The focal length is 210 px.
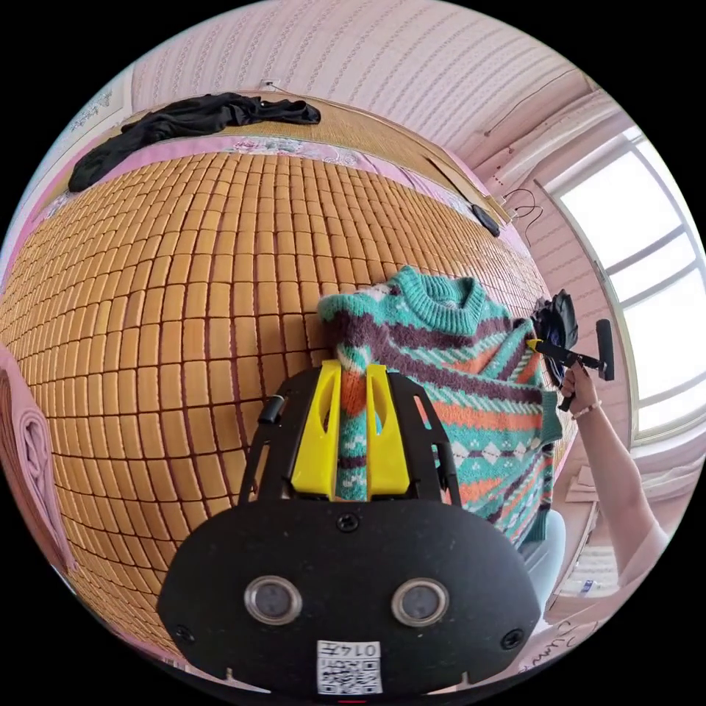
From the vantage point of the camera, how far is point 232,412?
0.150 metres

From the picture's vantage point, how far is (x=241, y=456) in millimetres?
139

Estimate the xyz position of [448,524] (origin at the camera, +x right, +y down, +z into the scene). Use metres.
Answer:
(0.026, 0.046, 0.044)

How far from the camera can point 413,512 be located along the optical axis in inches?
1.88

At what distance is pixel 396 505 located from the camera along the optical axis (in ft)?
0.165

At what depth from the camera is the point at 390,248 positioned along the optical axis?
0.943 ft

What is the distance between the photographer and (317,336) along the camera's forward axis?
0.195 metres

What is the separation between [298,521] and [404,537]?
29 millimetres

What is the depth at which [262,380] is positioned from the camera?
6.72 inches

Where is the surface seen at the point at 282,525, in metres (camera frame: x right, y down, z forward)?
(-0.020, 0.045, 0.044)

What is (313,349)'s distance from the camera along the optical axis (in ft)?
0.630

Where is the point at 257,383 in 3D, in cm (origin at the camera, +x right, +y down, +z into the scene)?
(-8.5, 2.1, 16.8)

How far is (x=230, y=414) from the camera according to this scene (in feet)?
0.489
